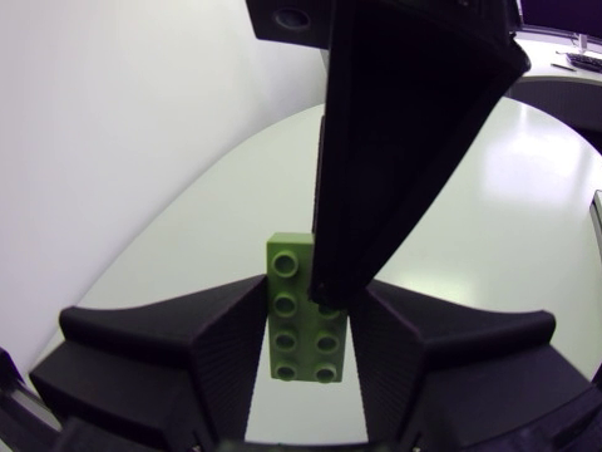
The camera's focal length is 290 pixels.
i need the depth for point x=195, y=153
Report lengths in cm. 72.4 centimetres
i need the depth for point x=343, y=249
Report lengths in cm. 7.4 centimetres
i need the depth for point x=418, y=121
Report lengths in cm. 6.4 centimetres
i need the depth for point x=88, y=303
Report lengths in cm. 47.4 centimetres
